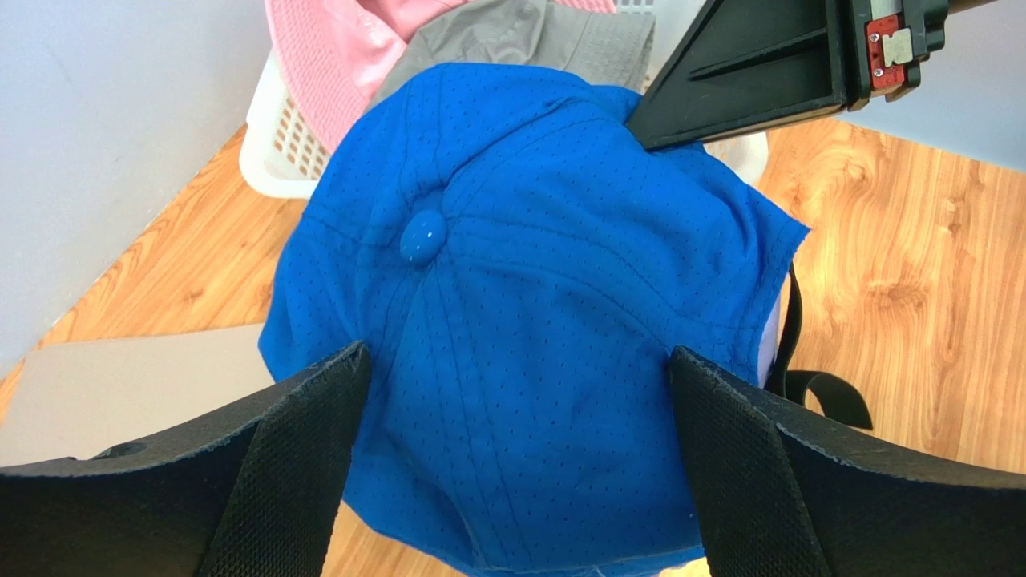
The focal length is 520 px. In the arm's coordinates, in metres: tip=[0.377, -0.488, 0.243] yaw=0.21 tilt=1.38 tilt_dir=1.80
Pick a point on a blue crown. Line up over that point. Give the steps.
Blue crown: at (518, 300)
Going straight down, the gripper lands at: (517, 359)
Gap right in the image ~ 0.002 m
Gap up in the image ~ 0.006 m
Image right, in the arm's axes = (cos(yaw), sin(yaw)) = (cos(0.21), sin(0.21)) = (0.978, 0.208)
Image up, in the arm's axes = (-sin(yaw), cos(yaw)) = (-0.208, 0.978)
Move = gap right * image right + gap up * image up = 0.002 * (0.978, 0.208) + 0.006 * (-0.208, 0.978) = (0.001, 0.006) m
Target = tip + move = (0.377, -0.488) + (0.001, 0.006) = (0.378, -0.482) m
Distance to move = sqrt(0.001**2 + 0.006**2) = 0.006 m
Lined up before moving (within 0.02 m)? 0.006 < 0.02, so yes
